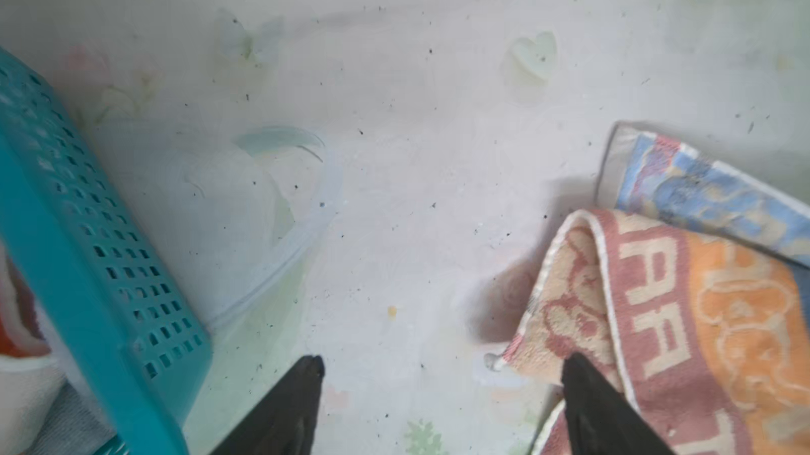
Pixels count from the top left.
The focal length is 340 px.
<question>Along the approach vector, what's the offset from the TCP to the towel at (x=752, y=319)? I need it in cm.</question>
<answer>around 10.1 cm</answer>
<question>Along the approach vector, what's the offset from the TCP to the blue basket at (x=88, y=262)? I need it in cm.</question>
<answer>around 2.8 cm</answer>
<question>The towel at (x=752, y=319): left or right of the hand?</question>
<answer>right</answer>
<question>What's the lateral misalignment of the blue basket relative to the jaws? I need it in cm.</question>
<answer>left: 11.5 cm</answer>
